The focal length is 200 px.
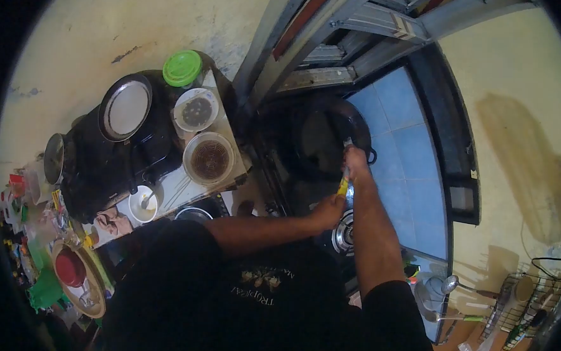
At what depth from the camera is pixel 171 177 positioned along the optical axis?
24.17 inches

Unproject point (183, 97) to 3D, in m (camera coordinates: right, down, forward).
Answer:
(-0.337, -0.265, 0.577)

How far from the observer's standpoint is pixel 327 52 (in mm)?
634

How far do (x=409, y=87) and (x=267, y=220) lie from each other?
570mm

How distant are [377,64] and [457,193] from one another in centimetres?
51.7

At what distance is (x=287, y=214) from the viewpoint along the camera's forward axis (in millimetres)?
802

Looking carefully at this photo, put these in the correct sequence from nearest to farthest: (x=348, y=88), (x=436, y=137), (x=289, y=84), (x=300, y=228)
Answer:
(x=300, y=228), (x=436, y=137), (x=289, y=84), (x=348, y=88)

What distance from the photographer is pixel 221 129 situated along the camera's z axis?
0.64m

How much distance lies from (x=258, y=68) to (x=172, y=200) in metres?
0.53

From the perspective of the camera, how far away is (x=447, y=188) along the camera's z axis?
0.47m

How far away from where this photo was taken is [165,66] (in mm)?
469

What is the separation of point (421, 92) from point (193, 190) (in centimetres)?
80.4

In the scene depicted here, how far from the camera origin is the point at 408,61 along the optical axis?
421mm

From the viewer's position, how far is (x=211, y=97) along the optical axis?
1.970 ft

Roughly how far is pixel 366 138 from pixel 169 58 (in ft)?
2.44

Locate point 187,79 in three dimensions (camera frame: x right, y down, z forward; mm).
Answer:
(-300, -301, 515)

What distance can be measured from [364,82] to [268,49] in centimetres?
39.8

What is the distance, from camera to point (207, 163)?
23.60 inches

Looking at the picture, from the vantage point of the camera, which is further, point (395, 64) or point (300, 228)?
point (395, 64)

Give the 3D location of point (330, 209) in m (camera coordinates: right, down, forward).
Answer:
(0.110, 0.076, 0.419)

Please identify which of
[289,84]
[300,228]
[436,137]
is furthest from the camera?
[289,84]

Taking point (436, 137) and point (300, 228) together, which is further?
point (436, 137)
